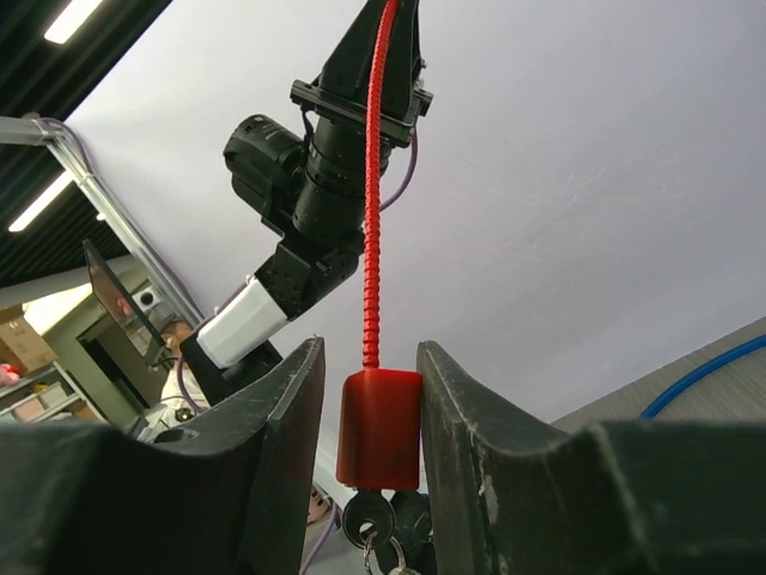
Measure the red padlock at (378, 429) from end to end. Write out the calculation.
Physical size ≈ 3.1 cm
Edge pixels: (377, 489), (380, 369)
Size in the image = √((380 - 377)² + (489 - 369)²) = 120 px
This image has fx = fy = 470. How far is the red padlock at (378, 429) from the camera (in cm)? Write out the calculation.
Depth = focal length · physical size / size in the image = 470 · 3.1 / 120 = 12.1 cm
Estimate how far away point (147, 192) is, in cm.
86.5
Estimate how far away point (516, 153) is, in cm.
72.7
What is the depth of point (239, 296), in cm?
44.8
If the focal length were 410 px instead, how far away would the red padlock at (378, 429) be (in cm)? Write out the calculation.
Depth = focal length · physical size / size in the image = 410 · 3.1 / 120 = 10.6 cm
